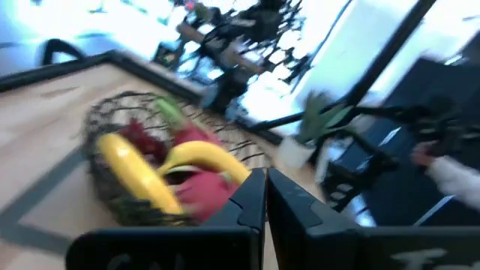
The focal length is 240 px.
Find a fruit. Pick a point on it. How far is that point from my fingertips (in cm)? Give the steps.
Where the fingertips would meet: pixel (264, 180), depth ≈ 11.0 cm
Fruit: pixel (197, 153), depth ≈ 37.9 cm
Forward = object depth − fingertip depth = 37.9 − 11.0 = 26.9 cm
Right of the fingertips ≈ -8.0 cm
Down from the fingertips ≈ 0.6 cm
Straight-line distance = √(forward² + right² + down²) = √(26.9² + (-8.0)² + 0.6²) = 28.1 cm
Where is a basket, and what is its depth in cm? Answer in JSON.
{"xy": [132, 104], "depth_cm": 43.5}
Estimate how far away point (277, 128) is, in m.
0.904
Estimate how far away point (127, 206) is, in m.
0.251
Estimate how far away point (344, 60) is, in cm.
361.5
